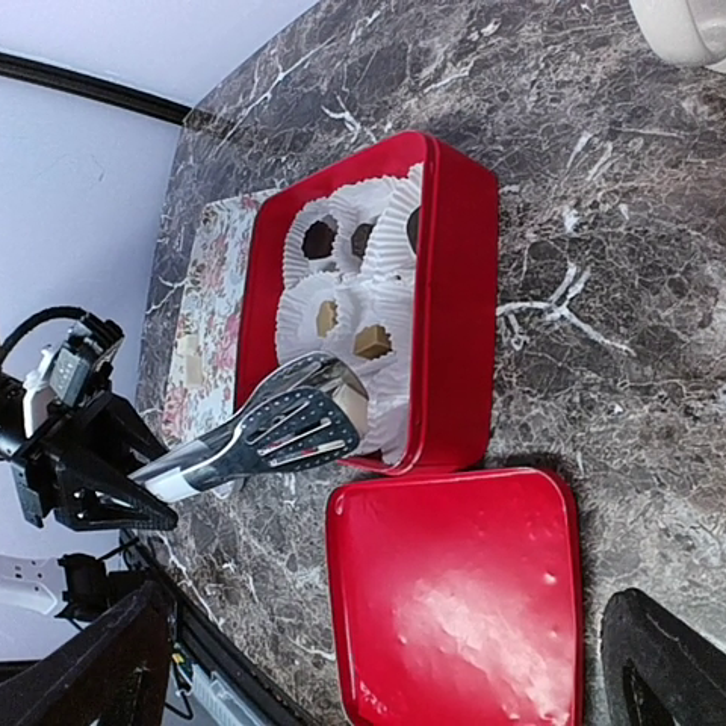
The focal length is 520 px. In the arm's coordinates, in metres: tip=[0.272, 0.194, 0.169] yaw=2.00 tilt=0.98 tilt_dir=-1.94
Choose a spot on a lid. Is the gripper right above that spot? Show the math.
Lid: pixel (456, 589)
Where the gripper would land: (648, 526)
Offset right in the image ~ -0.111 m
Offset up in the image ~ -0.040 m
Image right, in the arm's axes = (cos(yaw), sin(yaw)) = (cos(2.00), sin(2.00)) = (-0.416, 0.909)
Image up, in the arm's axes = (-sin(yaw), cos(yaw)) = (-0.909, -0.416)
Move = offset right * image right + offset up * image up = -0.111 * (-0.416, 0.909) + (-0.040) * (-0.909, -0.416) = (0.083, -0.084) m
Target = tip + move = (0.272, 0.194) + (0.083, -0.084) = (0.355, 0.110) m
Length of the move = sqrt(0.083**2 + (-0.084)**2) = 0.118 m
Lined up (within 0.02 m)? 0.118 >= 0.02, so no
